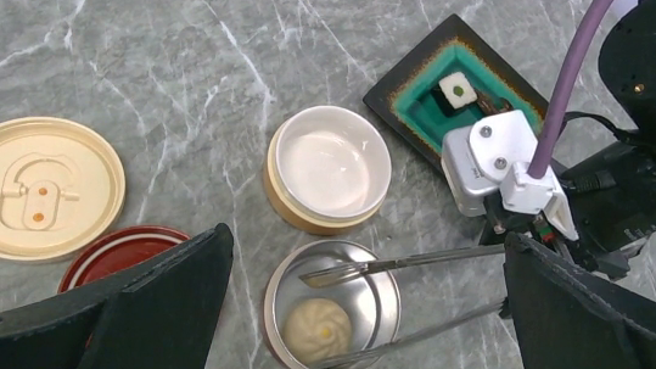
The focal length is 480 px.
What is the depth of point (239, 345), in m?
0.398
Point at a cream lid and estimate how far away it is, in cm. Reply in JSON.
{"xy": [61, 175], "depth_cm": 38.2}
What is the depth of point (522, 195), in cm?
22.3
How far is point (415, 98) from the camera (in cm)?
54.7
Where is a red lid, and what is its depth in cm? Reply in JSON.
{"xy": [134, 245], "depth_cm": 38.4}
